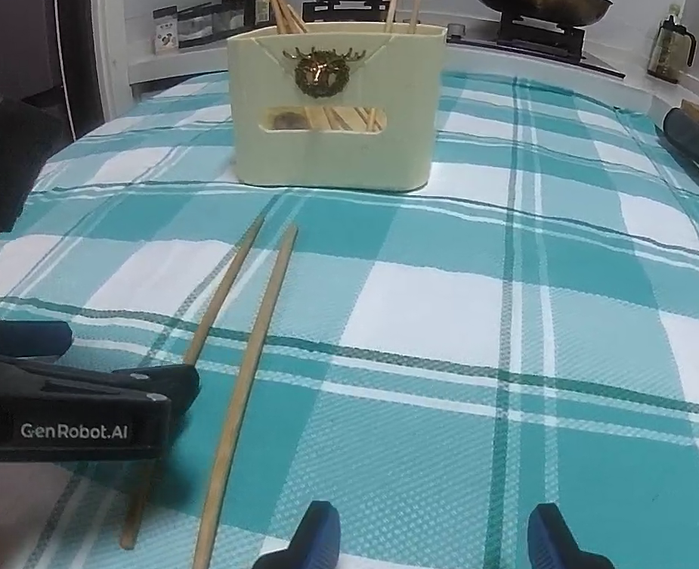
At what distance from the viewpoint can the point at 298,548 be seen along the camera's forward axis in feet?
0.300

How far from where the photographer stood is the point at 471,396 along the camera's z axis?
0.627ft

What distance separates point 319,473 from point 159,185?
327 mm

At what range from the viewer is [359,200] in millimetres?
340

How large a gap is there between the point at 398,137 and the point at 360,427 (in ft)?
0.737

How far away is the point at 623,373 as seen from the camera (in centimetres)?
19.7

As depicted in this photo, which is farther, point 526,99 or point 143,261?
point 526,99

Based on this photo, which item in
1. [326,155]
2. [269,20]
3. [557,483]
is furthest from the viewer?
[269,20]

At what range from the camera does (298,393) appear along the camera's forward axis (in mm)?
197

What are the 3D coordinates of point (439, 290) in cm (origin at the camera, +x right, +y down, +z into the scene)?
(4.9, 0.3, 25.2)

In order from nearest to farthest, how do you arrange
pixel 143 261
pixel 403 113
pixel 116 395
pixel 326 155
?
pixel 116 395 < pixel 143 261 < pixel 403 113 < pixel 326 155

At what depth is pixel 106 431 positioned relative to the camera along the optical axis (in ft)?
0.396

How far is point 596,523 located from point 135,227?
35.2cm

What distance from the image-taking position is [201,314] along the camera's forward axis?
0.243 metres

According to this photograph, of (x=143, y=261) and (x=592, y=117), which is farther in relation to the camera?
(x=592, y=117)

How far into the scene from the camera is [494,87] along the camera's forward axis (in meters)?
0.685

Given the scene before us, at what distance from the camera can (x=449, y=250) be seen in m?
0.286

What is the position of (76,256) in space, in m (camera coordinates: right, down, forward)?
(-0.207, -0.032, 0.310)

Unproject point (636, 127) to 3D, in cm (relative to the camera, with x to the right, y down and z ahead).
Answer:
(43.8, -28.0, 61.8)

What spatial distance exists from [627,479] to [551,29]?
1.023 metres

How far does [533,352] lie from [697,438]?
93 millimetres

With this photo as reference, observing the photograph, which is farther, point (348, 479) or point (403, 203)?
point (403, 203)

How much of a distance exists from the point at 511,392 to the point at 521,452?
0.107 ft
